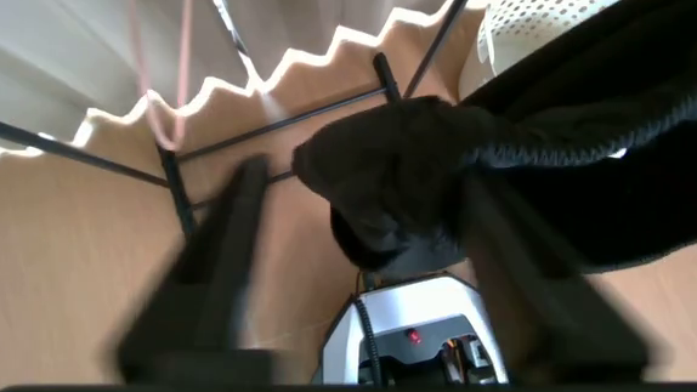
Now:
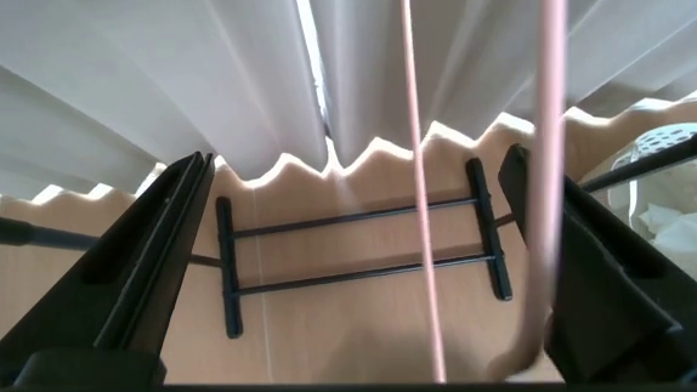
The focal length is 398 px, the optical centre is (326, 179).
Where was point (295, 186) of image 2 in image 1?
[225, 106]
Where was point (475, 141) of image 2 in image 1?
[377, 38]
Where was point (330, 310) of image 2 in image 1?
[276, 207]
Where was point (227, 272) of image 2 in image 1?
[177, 193]
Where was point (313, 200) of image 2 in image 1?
[243, 116]
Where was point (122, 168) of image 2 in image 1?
[58, 117]
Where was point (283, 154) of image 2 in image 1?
[207, 78]
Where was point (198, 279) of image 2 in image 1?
[152, 206]
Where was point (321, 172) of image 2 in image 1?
[245, 89]
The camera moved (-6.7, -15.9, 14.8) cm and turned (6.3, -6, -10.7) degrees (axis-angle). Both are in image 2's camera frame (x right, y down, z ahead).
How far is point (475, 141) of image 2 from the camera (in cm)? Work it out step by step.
In image 1: (377, 38)
Lens distortion: small
With the camera's turn undone = (377, 38) rotated by (-6.3, 6, 10.7) degrees = (439, 98)
Shift in y = 98 − 141 = -43 px
Pixels from centre = 98 − 179 = -81 px
Depth = (focal length × move down − pixels from centre × move ahead) / shift = (398 × (-15.9) − (-81) × 14.8) / (-43) = (-6328.2 − (-1198.8)) / (-43) = -5129.4 / (-43) = 119.3 cm
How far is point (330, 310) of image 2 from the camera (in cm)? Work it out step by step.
In image 1: (276, 207)
Lens distortion: small
With the camera's turn undone = (276, 207) rotated by (-6.3, 6, 10.7) degrees = (309, 245)
Shift in y = 245 − 310 = -65 px
Pixels from centre = 245 − 179 = 66 px
Depth = (focal length × move down − pixels from centre × move ahead) / shift = (398 × (-15.9) − 66 × 14.8) / (-65) = (-6328.2 − 976.8) / (-65) = -7305 / (-65) = 112.4 cm
